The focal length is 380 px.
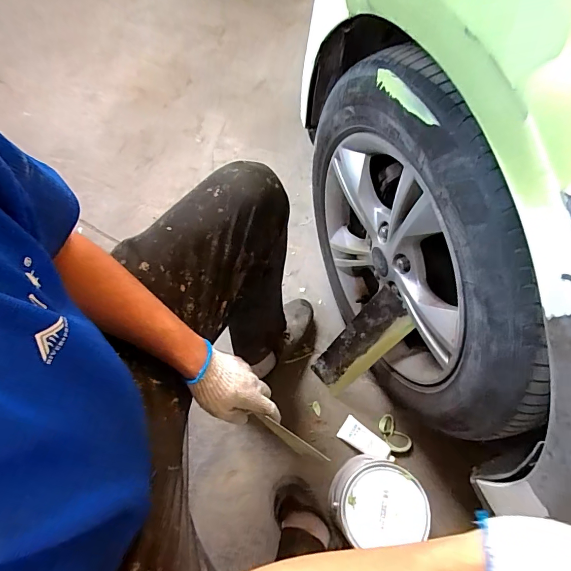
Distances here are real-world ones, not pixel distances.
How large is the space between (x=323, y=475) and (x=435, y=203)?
1.978 feet

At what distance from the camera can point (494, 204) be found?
388 millimetres

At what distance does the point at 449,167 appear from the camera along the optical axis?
416 mm

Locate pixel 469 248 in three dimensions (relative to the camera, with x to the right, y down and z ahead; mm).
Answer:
(206, -42, 427)

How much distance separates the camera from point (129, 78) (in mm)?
1287

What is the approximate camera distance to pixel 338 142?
68.1cm

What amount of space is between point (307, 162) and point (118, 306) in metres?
0.911

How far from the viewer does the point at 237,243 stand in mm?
522

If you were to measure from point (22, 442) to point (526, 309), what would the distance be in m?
0.442

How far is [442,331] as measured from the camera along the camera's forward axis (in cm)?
54.6

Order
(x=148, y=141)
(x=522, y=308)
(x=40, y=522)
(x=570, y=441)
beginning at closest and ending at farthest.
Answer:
(x=40, y=522) < (x=570, y=441) < (x=522, y=308) < (x=148, y=141)

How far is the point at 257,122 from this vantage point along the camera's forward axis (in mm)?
1348

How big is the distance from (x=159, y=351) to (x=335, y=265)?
20.50 inches

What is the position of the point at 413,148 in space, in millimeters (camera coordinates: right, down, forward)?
(157, -168, 468)

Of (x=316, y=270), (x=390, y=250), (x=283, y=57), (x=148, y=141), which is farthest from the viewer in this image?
(x=283, y=57)

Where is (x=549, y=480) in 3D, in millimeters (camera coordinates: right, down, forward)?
(268, 198, 387)

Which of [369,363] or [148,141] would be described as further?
[148,141]

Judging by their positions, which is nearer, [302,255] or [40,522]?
[40,522]

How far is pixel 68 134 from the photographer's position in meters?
1.188

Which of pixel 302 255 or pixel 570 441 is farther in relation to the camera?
pixel 302 255

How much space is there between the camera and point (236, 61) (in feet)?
4.589

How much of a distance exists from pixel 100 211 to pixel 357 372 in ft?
2.655

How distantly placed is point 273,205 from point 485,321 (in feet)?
1.027
